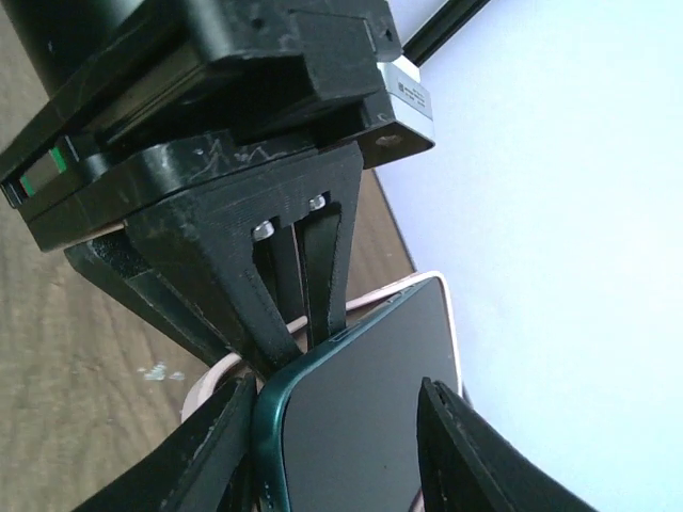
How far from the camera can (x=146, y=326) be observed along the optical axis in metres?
0.300

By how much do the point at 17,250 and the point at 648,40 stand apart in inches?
24.14

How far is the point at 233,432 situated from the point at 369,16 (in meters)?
0.090

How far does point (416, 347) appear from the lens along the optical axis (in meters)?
0.169

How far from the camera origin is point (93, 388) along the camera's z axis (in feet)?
0.849

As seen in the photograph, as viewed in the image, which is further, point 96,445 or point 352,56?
point 96,445

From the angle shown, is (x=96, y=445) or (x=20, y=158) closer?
(x=20, y=158)

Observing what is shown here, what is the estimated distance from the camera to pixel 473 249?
0.572 m

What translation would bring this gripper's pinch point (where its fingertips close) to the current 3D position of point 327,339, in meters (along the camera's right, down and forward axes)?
(-0.005, -0.010, 0.024)

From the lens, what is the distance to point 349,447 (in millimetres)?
108

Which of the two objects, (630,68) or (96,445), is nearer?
(96,445)

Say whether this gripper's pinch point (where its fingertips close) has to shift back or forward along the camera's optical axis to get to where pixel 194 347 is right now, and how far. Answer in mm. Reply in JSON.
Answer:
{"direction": "forward", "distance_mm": 20}

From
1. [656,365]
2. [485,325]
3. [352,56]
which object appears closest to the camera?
[352,56]

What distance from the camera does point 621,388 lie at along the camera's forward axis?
0.445 m

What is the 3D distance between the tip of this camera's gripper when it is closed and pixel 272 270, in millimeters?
54

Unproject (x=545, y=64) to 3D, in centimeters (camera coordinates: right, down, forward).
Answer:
(25.9, -24.0, 51.7)

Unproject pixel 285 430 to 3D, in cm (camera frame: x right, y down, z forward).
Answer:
(-1.1, 3.5, 8.4)

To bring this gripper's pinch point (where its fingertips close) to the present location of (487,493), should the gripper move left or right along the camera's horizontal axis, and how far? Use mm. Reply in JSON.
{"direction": "right", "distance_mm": 18}

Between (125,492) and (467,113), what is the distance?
620mm

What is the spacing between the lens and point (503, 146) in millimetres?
551

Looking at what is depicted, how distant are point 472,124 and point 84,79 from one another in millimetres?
580

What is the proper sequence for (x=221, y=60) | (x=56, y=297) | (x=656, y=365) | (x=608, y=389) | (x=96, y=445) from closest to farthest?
(x=221, y=60) → (x=96, y=445) → (x=56, y=297) → (x=656, y=365) → (x=608, y=389)

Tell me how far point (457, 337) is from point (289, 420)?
1.750 ft

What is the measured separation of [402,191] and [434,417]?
60.0 centimetres

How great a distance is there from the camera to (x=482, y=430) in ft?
0.223

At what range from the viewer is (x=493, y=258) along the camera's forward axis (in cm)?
55.2

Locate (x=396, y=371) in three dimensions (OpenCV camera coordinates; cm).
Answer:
(2.0, 4.0, 14.5)
